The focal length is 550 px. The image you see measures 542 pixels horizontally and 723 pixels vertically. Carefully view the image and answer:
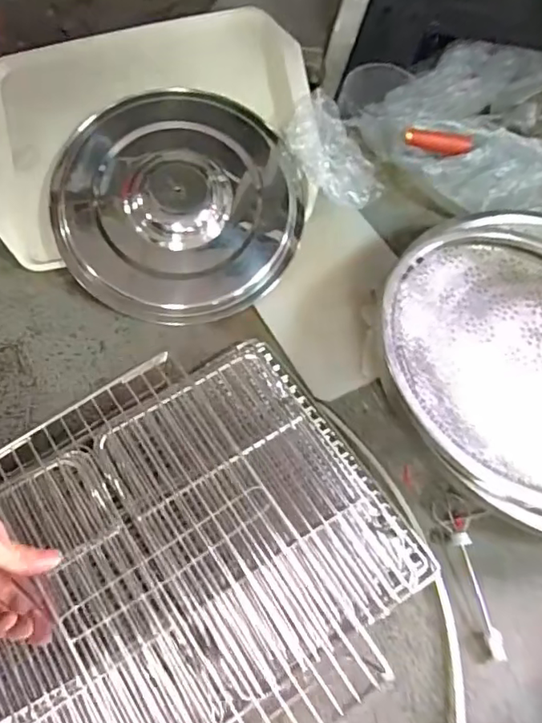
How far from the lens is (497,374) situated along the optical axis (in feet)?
2.168

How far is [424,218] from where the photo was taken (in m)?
0.787

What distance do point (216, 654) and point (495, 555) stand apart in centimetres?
30.9

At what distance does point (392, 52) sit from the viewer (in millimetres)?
749

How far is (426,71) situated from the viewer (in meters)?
0.806

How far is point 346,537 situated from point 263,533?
7.1cm

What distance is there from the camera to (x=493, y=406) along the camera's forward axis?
25.01 inches

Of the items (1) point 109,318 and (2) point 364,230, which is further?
(2) point 364,230

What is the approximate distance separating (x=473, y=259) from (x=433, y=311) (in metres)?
0.091

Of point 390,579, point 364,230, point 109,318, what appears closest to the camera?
point 390,579

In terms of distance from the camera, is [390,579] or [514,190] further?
[514,190]

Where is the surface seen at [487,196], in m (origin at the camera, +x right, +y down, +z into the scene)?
(0.257, -0.212, 0.797)

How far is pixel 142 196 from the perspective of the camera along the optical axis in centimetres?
67.5

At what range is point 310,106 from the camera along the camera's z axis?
0.711 meters

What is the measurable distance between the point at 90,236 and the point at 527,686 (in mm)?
644

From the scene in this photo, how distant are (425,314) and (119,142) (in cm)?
41.9

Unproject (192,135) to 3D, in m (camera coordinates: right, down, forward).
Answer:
(-0.114, -0.287, 0.693)

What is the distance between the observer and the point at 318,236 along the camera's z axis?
743 millimetres

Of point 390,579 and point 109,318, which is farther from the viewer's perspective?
point 109,318

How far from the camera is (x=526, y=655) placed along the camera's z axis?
0.565 metres

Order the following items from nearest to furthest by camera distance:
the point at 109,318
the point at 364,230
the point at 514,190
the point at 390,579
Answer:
1. the point at 390,579
2. the point at 109,318
3. the point at 364,230
4. the point at 514,190

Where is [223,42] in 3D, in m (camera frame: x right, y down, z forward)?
(-0.076, -0.407, 0.708)

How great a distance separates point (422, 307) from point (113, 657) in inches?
18.81
